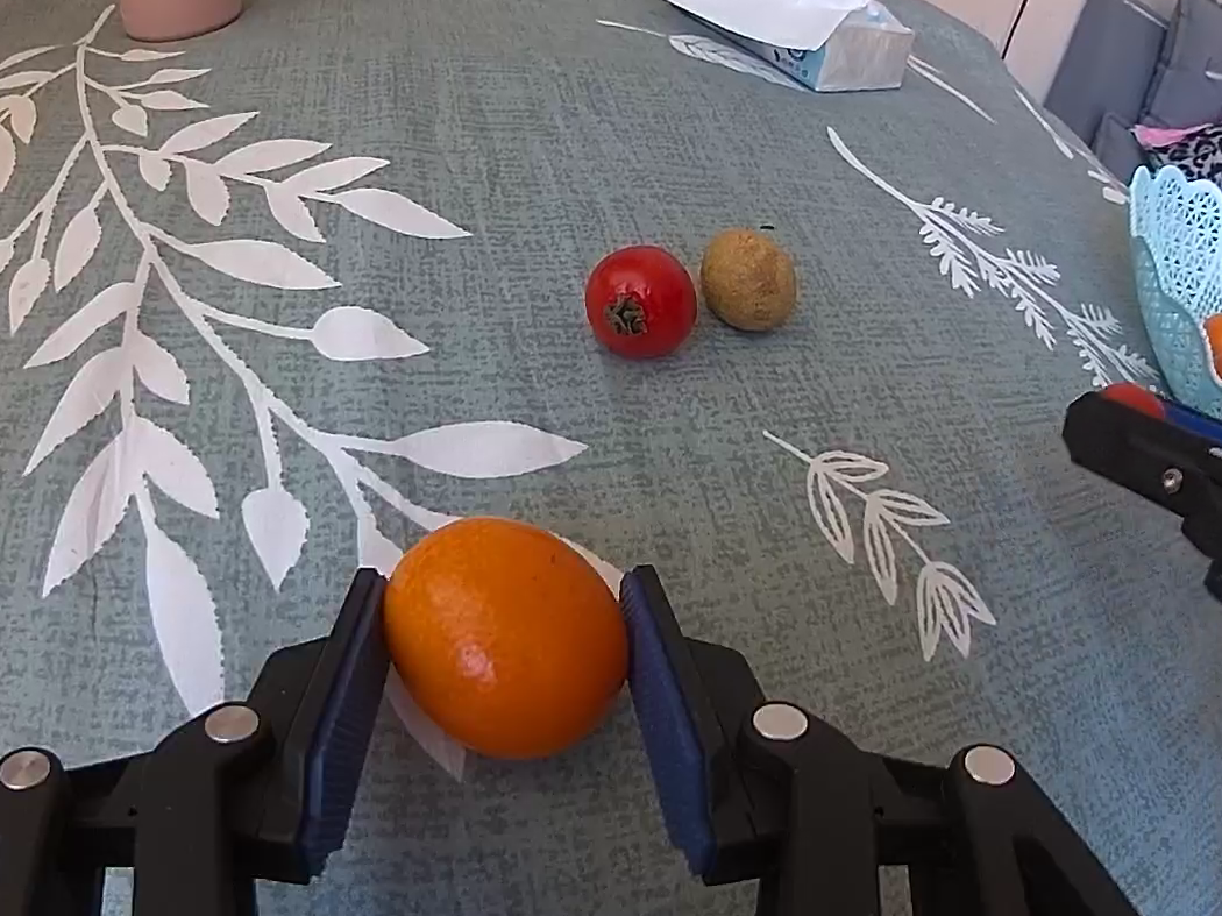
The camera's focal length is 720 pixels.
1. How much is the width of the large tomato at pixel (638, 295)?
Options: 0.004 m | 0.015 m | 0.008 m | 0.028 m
0.028 m
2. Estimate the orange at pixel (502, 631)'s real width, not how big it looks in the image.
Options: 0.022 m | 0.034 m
0.034 m
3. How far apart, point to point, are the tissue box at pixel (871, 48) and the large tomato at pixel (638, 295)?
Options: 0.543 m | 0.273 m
0.273 m
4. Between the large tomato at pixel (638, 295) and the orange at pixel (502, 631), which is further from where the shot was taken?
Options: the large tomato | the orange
the large tomato
